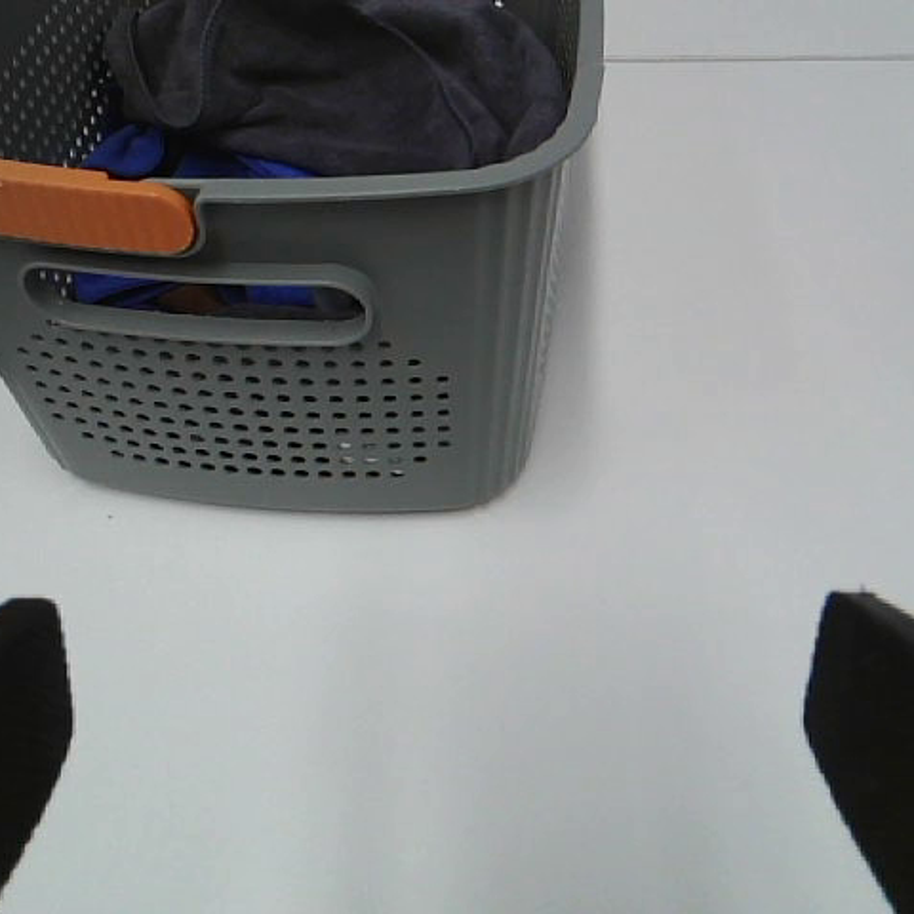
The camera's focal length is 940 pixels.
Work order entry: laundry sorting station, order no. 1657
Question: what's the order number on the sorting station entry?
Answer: order no. 1657

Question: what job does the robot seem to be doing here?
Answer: handling laundry

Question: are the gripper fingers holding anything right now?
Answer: No, there's nothing between them.

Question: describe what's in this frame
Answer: A perforated plastic container with fabric items inside sits on a white surface, with two black gripper fingers at the bottom edges.

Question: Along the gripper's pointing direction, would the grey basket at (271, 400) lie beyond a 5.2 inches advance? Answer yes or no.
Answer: yes

